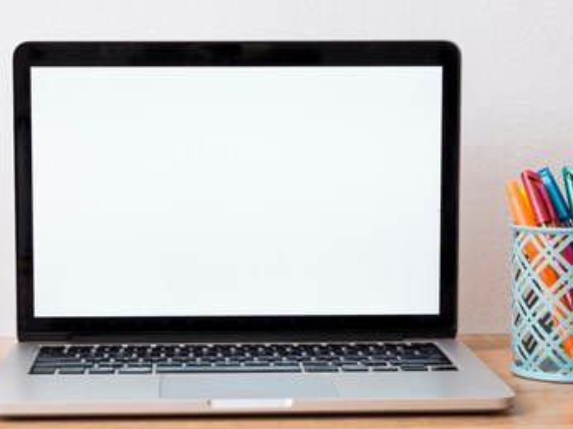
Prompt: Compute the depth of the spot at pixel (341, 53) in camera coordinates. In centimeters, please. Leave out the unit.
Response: 119.6

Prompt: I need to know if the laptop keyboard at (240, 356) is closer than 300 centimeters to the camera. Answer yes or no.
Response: yes

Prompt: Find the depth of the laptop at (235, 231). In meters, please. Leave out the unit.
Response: 1.204

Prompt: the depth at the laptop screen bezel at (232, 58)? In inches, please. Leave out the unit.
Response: 47.1

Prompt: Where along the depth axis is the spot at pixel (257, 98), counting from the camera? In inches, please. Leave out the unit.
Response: 47.3

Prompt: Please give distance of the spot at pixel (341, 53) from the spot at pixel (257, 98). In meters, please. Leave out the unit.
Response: 0.066

